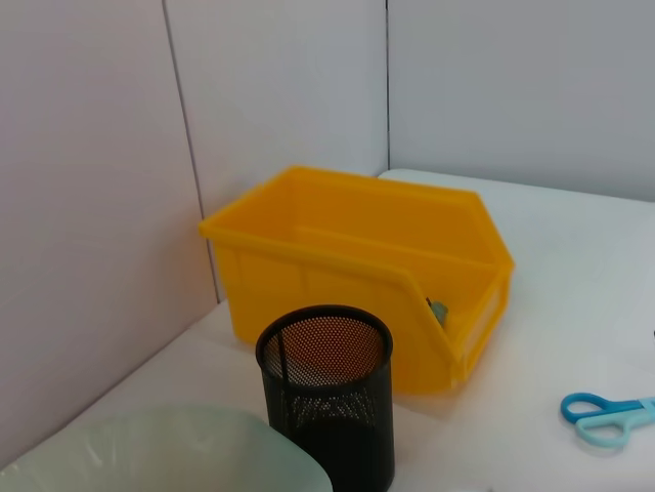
Question: Need depth of the blue scissors at (x=604, y=415) from the camera. (in mm)
Answer: It's roughly 435 mm from the lens.

Question: So is point (x=266, y=377) further from the camera than 260 mm, would you say? Write 1 for yes and 0 for no.
Answer: 1

Question: In the actual world, the fruit plate at (x=175, y=451) is how far from the blue scissors at (x=604, y=415)? (in mm)
Answer: It comes to 290 mm.

